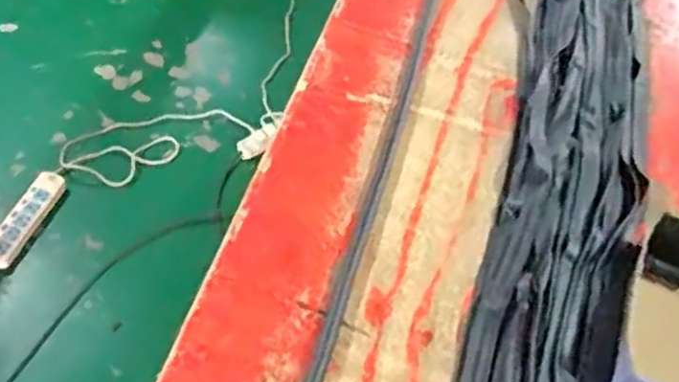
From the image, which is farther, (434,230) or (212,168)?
(212,168)

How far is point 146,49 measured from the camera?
213.7cm

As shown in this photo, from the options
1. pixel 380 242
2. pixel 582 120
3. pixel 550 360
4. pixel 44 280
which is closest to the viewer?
pixel 550 360

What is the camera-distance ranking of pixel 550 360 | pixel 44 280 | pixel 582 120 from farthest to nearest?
pixel 44 280 → pixel 582 120 → pixel 550 360

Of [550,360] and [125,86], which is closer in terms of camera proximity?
[550,360]

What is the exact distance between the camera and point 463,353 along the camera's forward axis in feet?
2.645

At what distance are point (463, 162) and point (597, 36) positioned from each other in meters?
0.371

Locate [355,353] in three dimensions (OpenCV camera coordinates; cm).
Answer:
(1.4, 17.7, 78.4)

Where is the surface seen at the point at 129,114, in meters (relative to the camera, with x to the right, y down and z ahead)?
(-0.632, -0.230, 2.003)

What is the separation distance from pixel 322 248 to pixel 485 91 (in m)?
0.406

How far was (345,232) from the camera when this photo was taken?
2.928 feet

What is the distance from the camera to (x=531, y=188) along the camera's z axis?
0.939 m

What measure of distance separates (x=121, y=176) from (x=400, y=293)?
114.1cm

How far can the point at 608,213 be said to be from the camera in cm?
93.5

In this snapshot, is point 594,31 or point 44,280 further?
point 44,280

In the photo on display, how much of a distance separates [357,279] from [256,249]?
12.8 cm

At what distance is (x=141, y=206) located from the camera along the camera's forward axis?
168.3 cm

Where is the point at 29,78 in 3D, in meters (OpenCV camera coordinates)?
(-0.975, -0.350, 2.042)

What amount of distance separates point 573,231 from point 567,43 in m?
0.398

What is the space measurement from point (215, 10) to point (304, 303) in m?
1.710

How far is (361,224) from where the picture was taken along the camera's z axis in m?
0.900

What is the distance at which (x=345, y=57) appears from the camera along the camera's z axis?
110.1cm

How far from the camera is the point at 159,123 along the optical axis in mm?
1963
